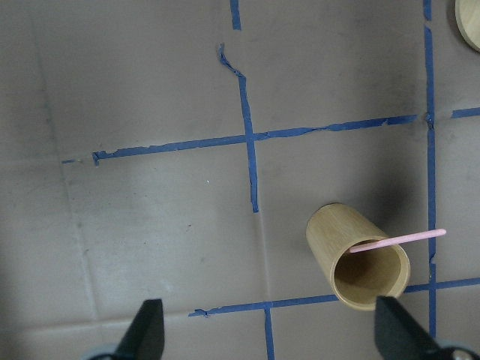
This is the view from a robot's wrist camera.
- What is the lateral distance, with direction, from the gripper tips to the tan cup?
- Right by 12.9 cm.
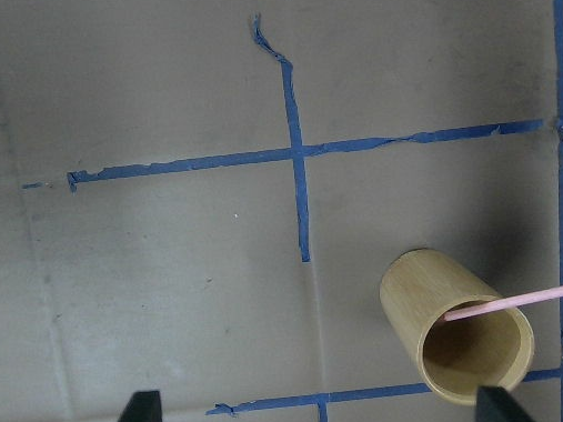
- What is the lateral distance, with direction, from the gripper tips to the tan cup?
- Right by 13.6 cm.
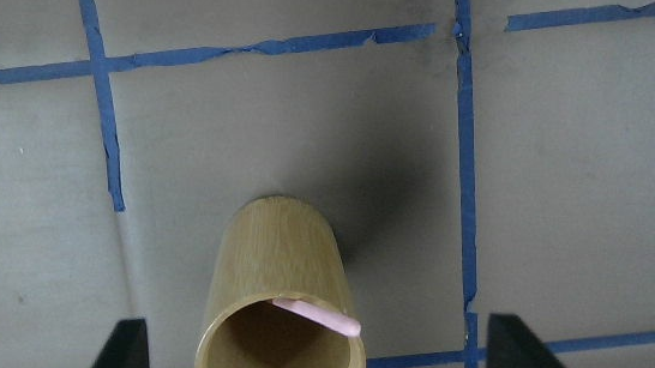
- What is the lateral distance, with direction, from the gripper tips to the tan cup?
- Left by 1.5 cm.
